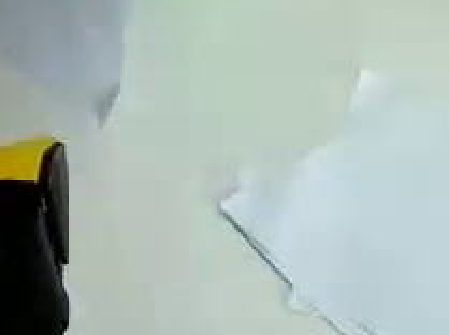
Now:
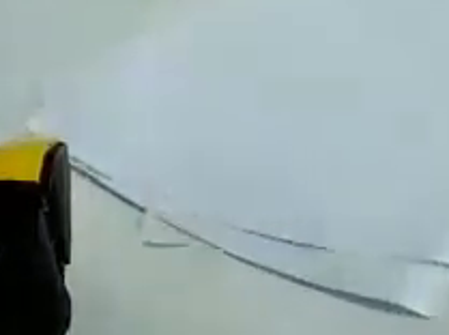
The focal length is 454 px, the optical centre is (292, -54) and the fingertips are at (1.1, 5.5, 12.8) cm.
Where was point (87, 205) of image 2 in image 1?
[255, 274]
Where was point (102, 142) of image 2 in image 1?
[276, 230]
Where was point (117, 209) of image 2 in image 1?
[275, 282]
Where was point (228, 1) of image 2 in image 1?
[392, 133]
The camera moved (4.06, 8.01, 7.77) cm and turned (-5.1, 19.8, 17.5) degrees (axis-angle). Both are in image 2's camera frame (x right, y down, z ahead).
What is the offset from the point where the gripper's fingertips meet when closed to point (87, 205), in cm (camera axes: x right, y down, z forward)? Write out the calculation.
Same point in image 1: (255, 274)
Lens distortion: too large to triangulate
Depth by eye ≈ 13.7 cm
Right of the camera ≈ -7.7 cm
Down from the camera ≈ 9.7 cm
From the fingertips = (right, down, depth) - fingertips = (-7.7, 9.7, 13.7) - (1.1, 5.5, 12.8) = (-8.8, 4.2, 0.9) cm
Between the fingers? no
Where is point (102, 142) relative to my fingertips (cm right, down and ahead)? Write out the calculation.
Same point in image 1: (276, 230)
Lens distortion: too large to triangulate
Depth by eye ≈ 17.2 cm
Right of the camera ≈ -8.3 cm
Down from the camera ≈ 8.6 cm
From the fingertips = (right, down, depth) - fingertips = (-8.3, 8.6, 17.2) - (1.1, 5.5, 12.8) = (-9.4, 3.1, 4.4) cm
Between the fingers? no
